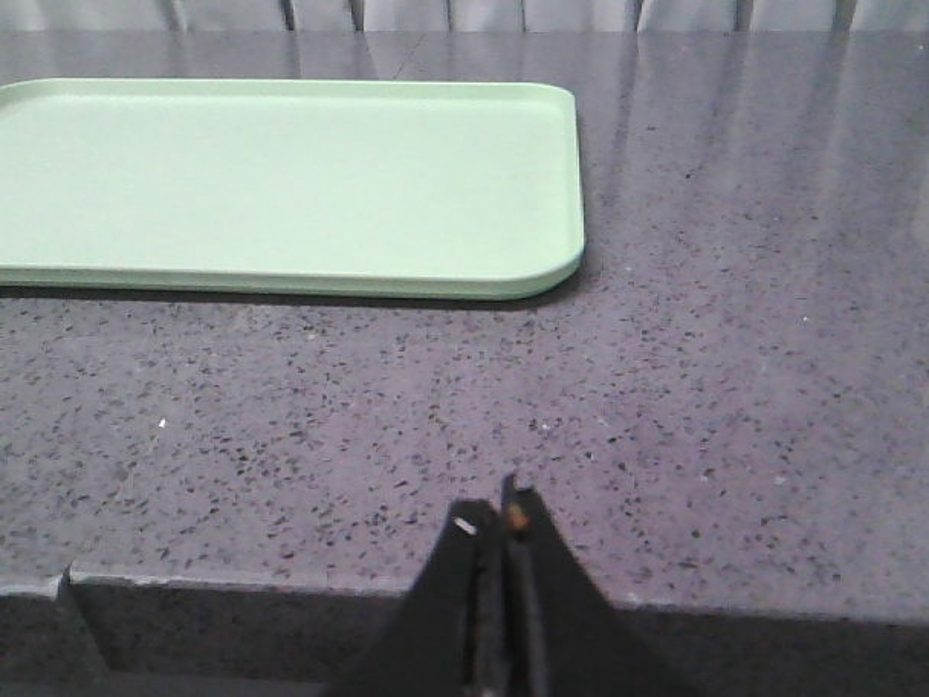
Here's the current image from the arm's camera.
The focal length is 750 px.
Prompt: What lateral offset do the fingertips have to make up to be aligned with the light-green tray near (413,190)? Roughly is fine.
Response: Left 4 centimetres

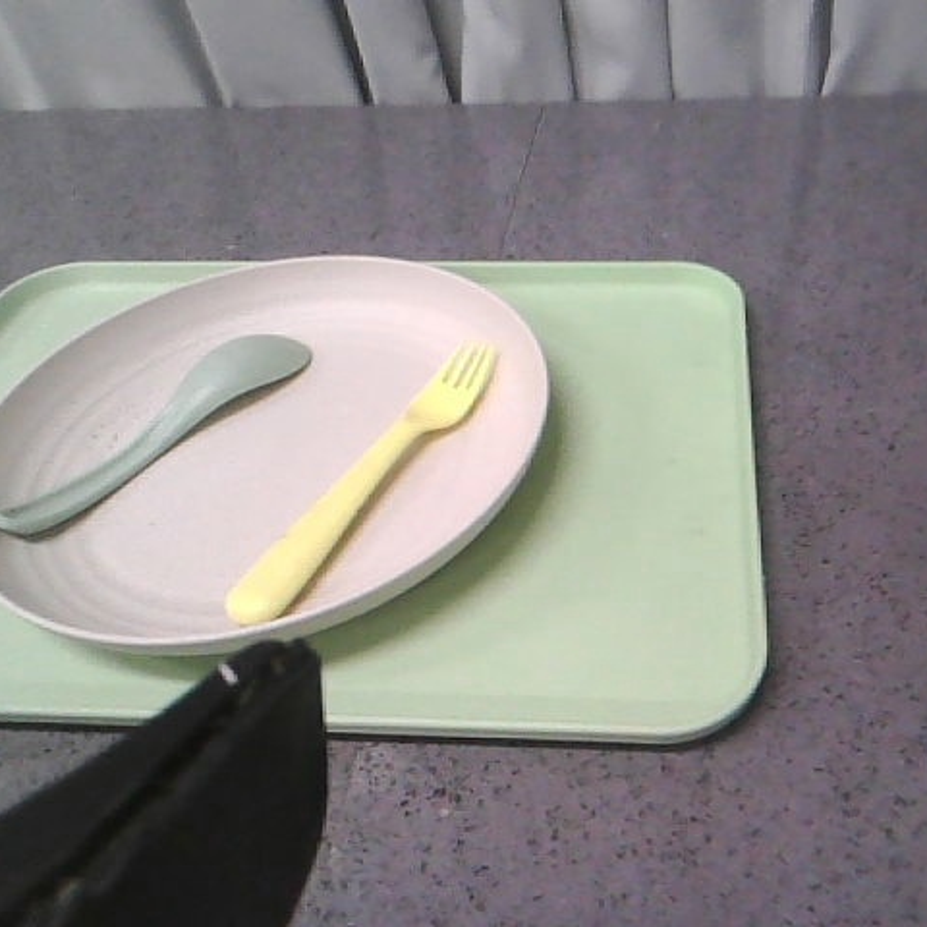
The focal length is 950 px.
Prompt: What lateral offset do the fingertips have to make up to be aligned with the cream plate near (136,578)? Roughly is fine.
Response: Left 18 centimetres

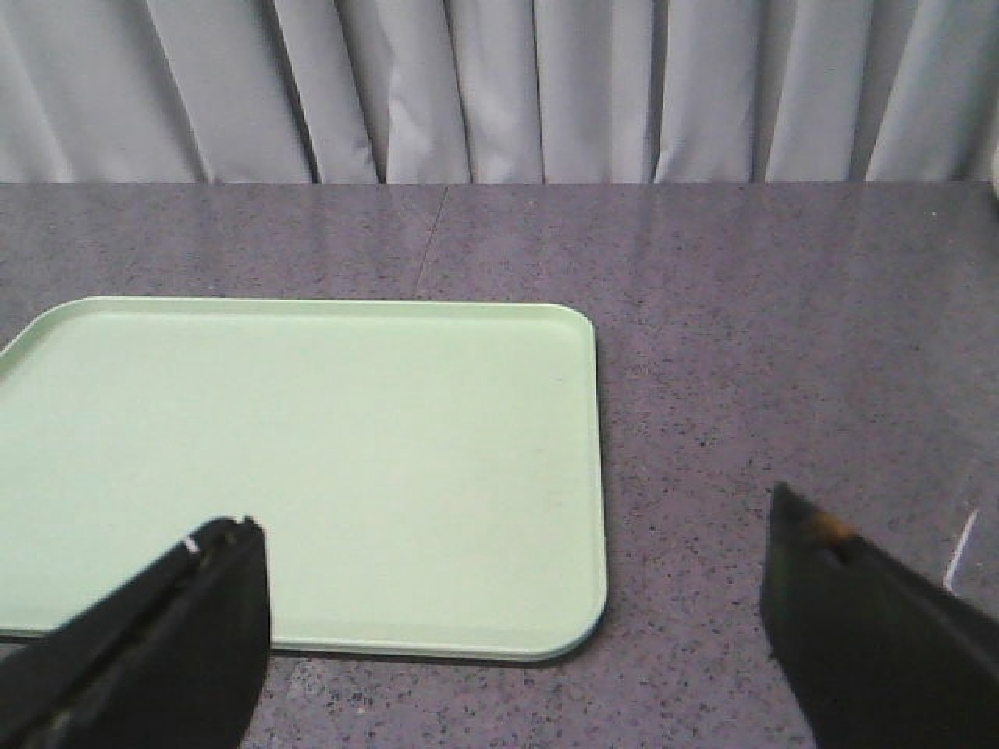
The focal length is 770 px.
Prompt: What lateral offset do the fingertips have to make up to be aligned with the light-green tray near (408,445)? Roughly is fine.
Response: Left 5 centimetres

